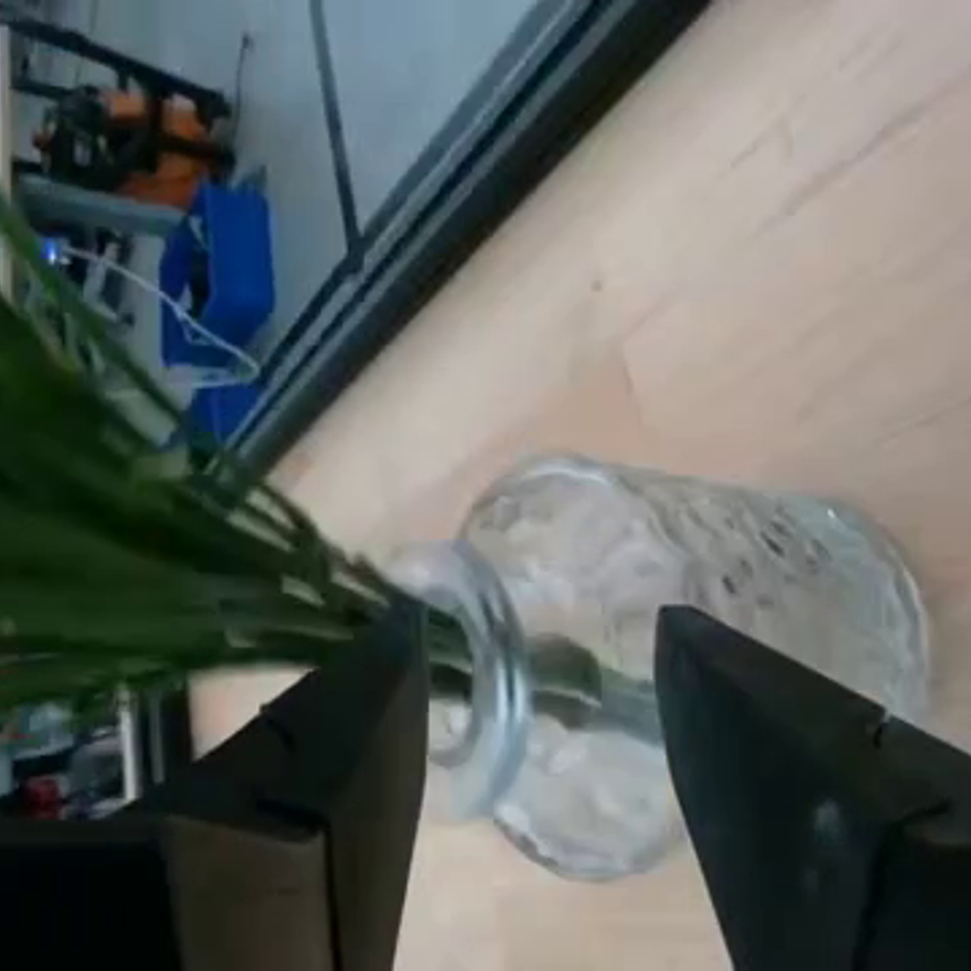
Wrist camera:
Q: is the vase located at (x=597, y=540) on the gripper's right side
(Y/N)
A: Y
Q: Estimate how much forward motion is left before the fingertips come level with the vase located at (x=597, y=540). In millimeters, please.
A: Still 31 mm.
